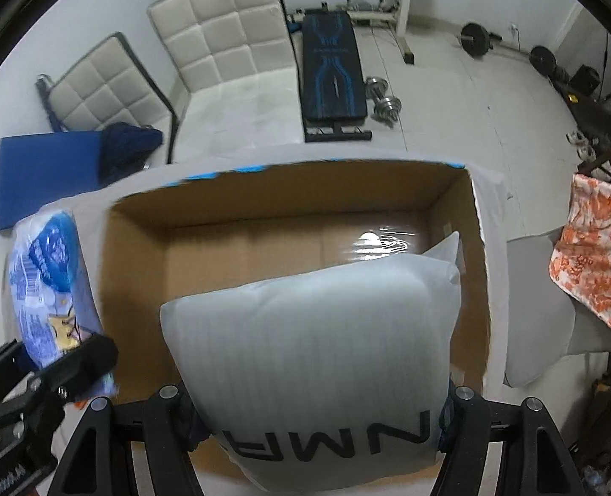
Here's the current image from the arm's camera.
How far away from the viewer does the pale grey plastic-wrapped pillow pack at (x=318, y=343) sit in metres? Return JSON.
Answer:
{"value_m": 0.066}
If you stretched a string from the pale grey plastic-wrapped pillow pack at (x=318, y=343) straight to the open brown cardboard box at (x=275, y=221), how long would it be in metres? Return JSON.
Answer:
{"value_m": 0.238}
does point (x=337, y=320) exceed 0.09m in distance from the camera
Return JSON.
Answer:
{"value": false}
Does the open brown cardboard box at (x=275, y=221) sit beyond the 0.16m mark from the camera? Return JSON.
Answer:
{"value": true}
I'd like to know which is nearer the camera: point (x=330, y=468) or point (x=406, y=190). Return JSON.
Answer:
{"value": "point (x=330, y=468)"}
